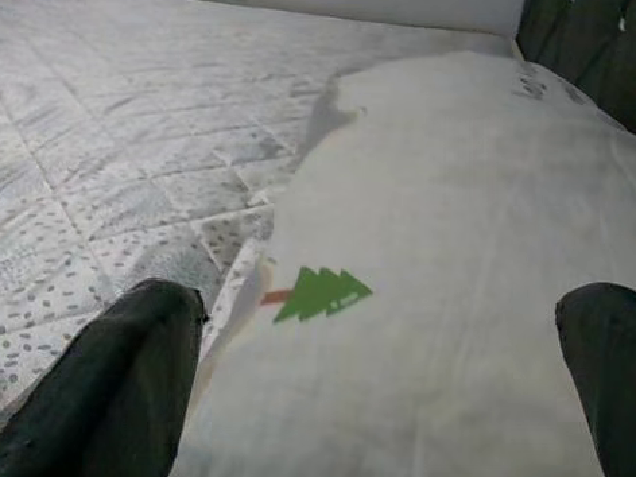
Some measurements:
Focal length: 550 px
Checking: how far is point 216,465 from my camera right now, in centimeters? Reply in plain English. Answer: Estimated at 23.8 centimetres.
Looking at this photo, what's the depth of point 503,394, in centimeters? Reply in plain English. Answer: It's roughly 21.6 centimetres from the lens.
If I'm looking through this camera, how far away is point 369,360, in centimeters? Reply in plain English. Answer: Looks like 23.8 centimetres.
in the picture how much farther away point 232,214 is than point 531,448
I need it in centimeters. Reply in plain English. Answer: Roughly 38.8 centimetres farther from the camera.
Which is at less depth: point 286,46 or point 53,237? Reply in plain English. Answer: Point 53,237, it seems.
